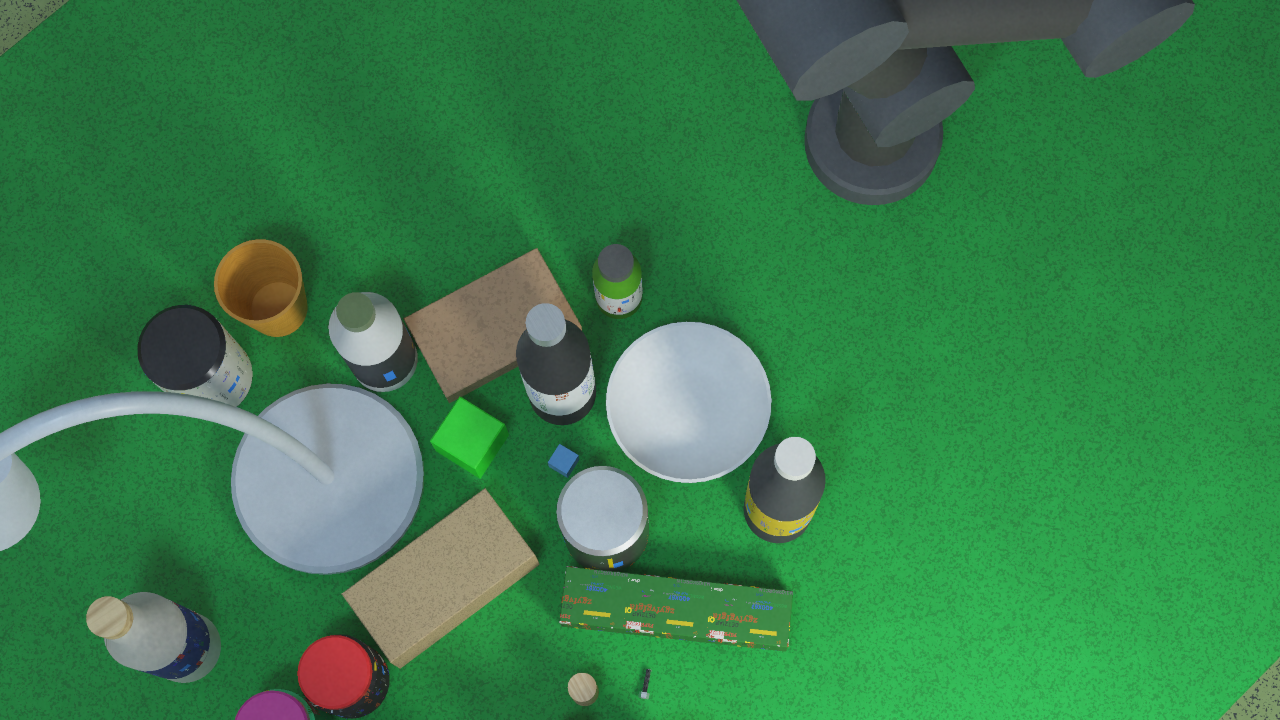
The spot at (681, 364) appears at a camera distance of 1.6 m.
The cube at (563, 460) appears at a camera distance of 1.6 m.
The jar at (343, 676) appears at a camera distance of 1.5 m.
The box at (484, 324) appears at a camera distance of 1.6 m.
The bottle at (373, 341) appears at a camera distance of 1.5 m.
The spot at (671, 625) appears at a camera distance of 1.5 m.
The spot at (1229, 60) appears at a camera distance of 1.7 m.
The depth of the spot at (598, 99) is 1.7 m.
